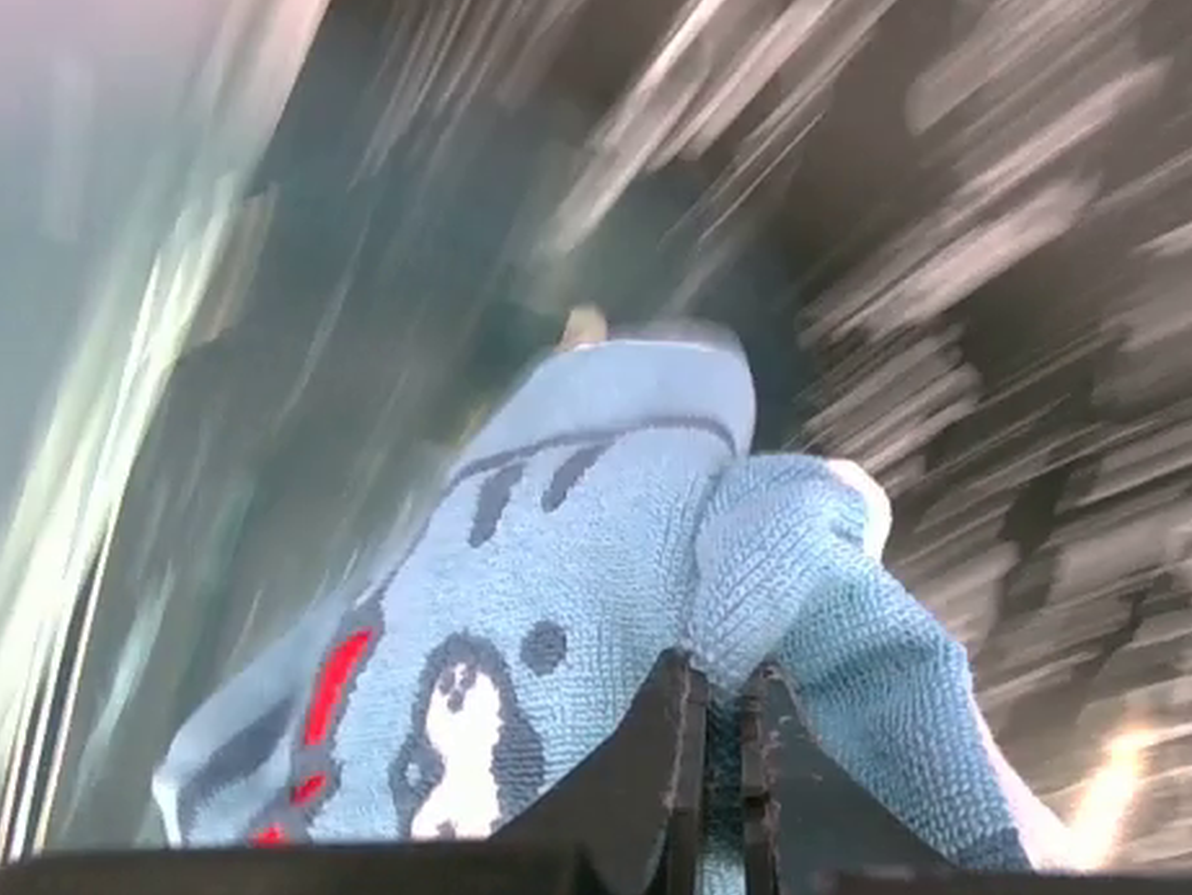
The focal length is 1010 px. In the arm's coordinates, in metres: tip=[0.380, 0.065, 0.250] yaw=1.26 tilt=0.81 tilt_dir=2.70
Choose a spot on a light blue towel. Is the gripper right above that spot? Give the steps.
Light blue towel: pixel (611, 531)
Where the gripper would land: (649, 559)
Error right in the picture: about -0.017 m
Error up in the picture: about 0.021 m
Picture right, in the arm's axes = (cos(yaw), sin(yaw)) = (cos(1.26), sin(1.26)) = (0.306, 0.952)
Picture up, in the arm's axes = (-sin(yaw), cos(yaw)) = (-0.952, 0.306)
Move = error right * picture right + error up * picture up = -0.017 * (0.306, 0.952) + 0.021 * (-0.952, 0.306) = (-0.025, -0.010) m
New position = tip + move = (0.380, 0.065) + (-0.025, -0.010) = (0.355, 0.055) m
Length of the move = sqrt((-0.025)^2 + (-0.010)^2) = 0.027 m
Lined up (within 0.02 m)? 0.027 >= 0.02, so no
